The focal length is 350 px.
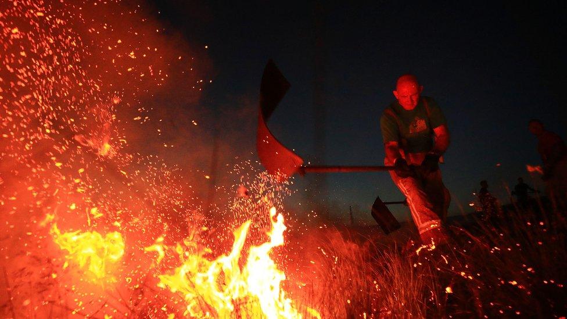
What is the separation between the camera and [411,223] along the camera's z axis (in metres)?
4.14

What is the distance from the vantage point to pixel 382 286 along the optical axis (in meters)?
2.90

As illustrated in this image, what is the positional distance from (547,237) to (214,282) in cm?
269

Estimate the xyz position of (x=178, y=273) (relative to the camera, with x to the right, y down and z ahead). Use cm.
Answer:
(-112, 121, 366)

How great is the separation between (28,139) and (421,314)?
4.98 meters

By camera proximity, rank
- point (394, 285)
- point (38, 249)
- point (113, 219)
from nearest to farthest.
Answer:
point (394, 285), point (38, 249), point (113, 219)

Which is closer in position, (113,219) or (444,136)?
(444,136)

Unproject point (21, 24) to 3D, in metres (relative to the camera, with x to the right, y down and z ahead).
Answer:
(-3.38, -1.74, 4.47)

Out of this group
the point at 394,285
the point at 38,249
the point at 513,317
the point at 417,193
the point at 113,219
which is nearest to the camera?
the point at 513,317

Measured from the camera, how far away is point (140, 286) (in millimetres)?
3598

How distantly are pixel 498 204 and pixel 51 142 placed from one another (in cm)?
543

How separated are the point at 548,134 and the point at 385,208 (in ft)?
8.36

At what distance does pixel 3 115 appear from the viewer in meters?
4.32

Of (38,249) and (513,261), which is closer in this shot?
(513,261)

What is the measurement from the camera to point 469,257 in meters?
2.47

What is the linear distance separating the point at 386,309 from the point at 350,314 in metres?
0.28

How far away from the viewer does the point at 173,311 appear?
148 inches

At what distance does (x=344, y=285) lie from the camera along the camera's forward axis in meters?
3.10

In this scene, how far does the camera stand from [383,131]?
3.77m

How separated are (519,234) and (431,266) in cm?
72

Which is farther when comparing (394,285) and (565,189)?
(565,189)

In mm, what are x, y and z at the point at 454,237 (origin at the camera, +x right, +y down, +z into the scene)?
(1576, 725, 3199)

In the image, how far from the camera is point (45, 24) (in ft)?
15.3
